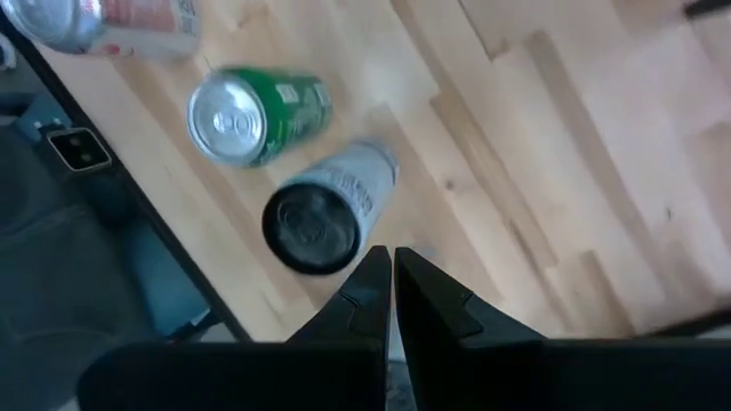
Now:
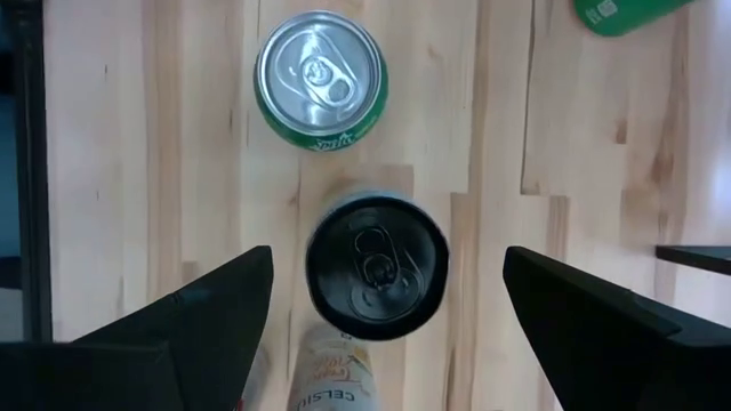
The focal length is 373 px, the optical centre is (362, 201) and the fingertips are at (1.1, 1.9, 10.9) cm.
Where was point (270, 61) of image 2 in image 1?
[198, 130]
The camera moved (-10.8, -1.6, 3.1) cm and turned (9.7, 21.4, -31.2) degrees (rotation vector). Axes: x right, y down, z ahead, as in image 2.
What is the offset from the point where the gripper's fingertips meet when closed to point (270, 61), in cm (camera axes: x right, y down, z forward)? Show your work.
Match in image 1: (198, 130)
Lens distortion: small
Corrected for the turn = (198, 130) rotated by (-9.7, -21.4, 31.2) degrees = (73, 51)
Parallax in x = 73 − 270 = -197 px
Pixels from centre = 73 − 362 = -289 px
Depth = (focal length × move right − pixels from centre × move ahead) ÷ parallax = (373 × (-10.8) − (-289) × 3.1) ÷ (-197) = (-4028.4 − (-895.9)) ÷ (-197) = -3132.5 ÷ (-197) = 15.9 cm
Right of the camera = (x − centre x) × depth ÷ focal length = (270 − 362) × 15.9 ÷ 373 = -3.9 cm
Down from the camera = (y − centre y) × depth ÷ focal length = (61 − 201) × 15.9 ÷ 373 = -6.0 cm
From the fingertips = (right, down, depth) − fingertips = (-3.9, -6.0, 15.9) − (1.1, 1.9, 10.9) = (-5.0, -7.9, 5.0) cm
Would closing now pinch that exact spot? no
